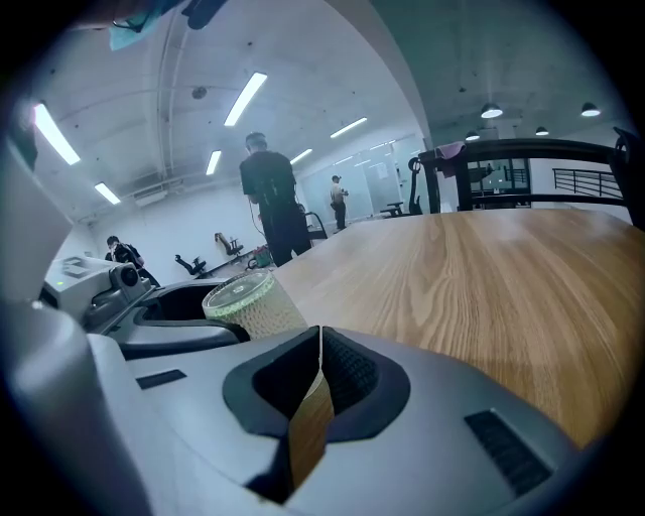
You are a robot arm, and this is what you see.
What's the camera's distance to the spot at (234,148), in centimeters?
Around 362.8 cm.

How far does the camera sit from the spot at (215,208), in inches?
Around 177.9 in.

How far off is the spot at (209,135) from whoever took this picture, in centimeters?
Around 263.2 cm.

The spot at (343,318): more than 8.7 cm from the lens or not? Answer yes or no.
Yes.

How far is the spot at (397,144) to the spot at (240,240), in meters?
Around 6.249 m.

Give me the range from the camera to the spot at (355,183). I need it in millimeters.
Around 5061 mm.

